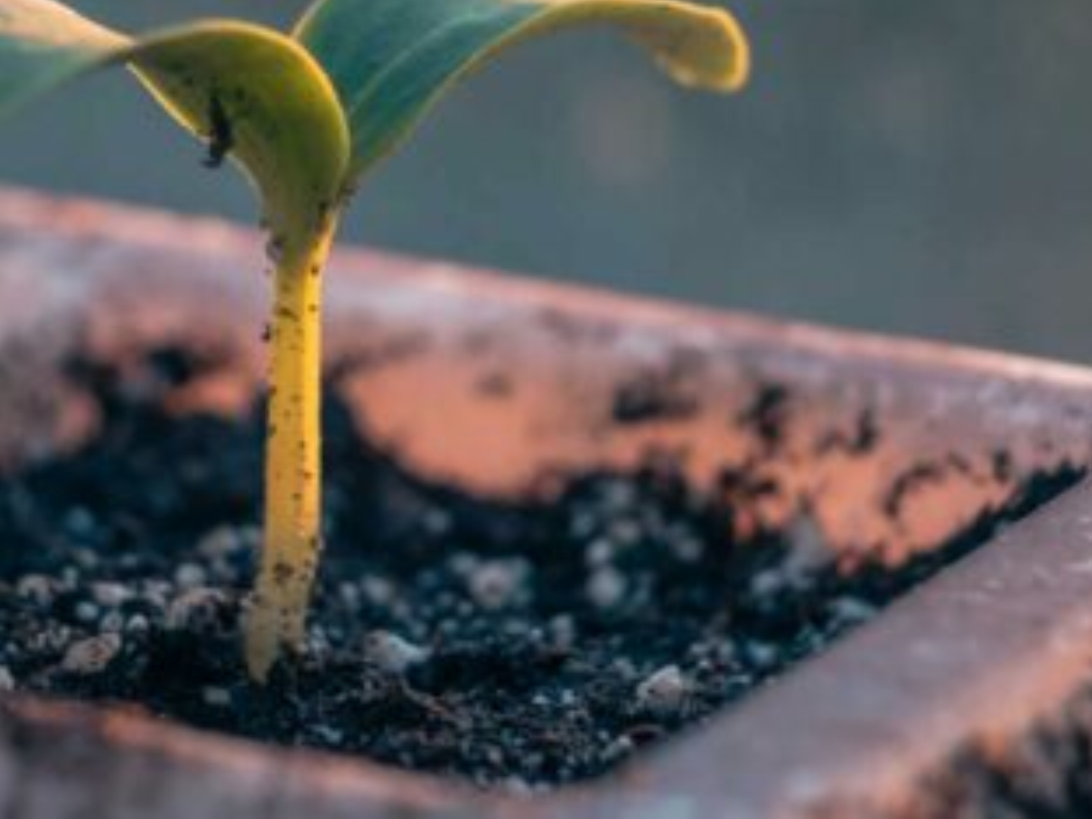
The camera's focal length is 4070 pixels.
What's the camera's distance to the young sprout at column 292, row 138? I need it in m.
0.214 meters
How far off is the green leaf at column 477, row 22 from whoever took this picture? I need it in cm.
21.8 centimeters
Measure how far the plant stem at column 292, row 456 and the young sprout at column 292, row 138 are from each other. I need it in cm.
1.8 centimeters
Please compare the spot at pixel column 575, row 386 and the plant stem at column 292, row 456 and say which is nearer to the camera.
the plant stem at column 292, row 456
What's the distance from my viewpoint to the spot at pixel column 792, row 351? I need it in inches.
9.9 inches
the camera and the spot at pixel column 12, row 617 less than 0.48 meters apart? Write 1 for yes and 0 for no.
1
